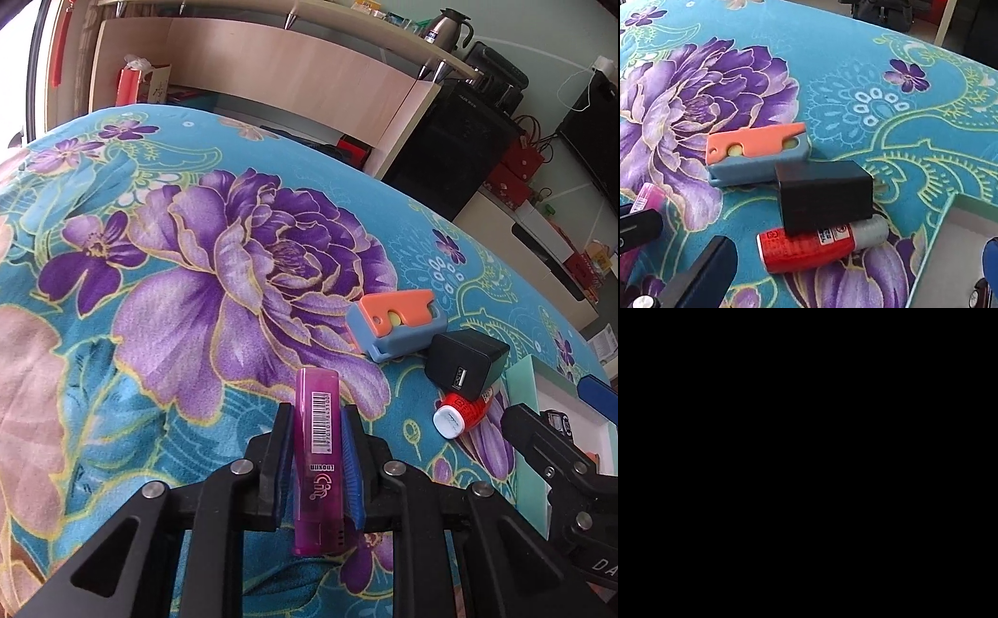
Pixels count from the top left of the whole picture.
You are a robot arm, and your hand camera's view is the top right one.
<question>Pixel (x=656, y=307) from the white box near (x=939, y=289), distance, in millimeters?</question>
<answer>I get 150 millimeters.</answer>
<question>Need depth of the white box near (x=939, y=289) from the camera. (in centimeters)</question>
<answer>Looks like 15.4 centimeters.</answer>
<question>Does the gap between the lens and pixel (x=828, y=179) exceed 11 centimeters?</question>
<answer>Yes</answer>
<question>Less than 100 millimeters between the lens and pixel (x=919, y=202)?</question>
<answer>No</answer>
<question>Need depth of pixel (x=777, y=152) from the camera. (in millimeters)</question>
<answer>Estimated at 196 millimeters.</answer>
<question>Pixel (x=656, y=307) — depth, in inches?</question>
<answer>2.8 inches from the camera.</answer>
